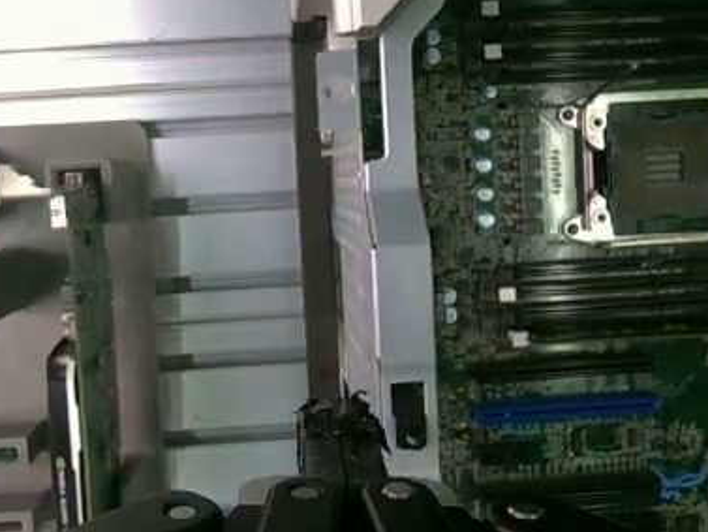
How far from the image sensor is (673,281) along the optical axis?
378mm

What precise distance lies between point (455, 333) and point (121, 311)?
167 mm

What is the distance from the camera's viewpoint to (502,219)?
36.8 cm

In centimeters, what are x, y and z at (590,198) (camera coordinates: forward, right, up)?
(36.7, 11.5, 3.3)

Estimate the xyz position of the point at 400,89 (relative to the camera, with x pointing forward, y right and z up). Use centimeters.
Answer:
(22.4, 1.4, 5.4)

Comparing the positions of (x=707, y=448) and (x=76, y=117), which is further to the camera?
(x=707, y=448)

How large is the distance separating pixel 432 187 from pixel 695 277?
139mm

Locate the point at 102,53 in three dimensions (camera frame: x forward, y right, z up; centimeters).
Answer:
(35.9, -12.7, 10.7)

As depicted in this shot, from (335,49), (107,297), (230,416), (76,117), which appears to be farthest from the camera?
(230,416)

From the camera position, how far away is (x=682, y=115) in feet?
1.211

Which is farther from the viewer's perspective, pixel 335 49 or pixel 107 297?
pixel 107 297

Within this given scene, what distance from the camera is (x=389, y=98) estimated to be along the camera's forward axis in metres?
0.224

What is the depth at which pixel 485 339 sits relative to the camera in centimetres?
37.4

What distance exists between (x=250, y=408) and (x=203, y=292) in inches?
2.56

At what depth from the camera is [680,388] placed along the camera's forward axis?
1.266ft

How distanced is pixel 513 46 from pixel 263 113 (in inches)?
4.99

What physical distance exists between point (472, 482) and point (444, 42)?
8.57 inches

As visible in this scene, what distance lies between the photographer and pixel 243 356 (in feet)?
1.256

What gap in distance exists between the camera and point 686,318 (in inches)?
14.96

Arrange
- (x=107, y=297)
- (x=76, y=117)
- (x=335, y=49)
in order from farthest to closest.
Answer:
(x=76, y=117) → (x=107, y=297) → (x=335, y=49)

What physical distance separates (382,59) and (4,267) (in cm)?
21.6

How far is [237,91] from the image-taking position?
1.205ft

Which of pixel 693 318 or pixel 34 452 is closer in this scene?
pixel 34 452
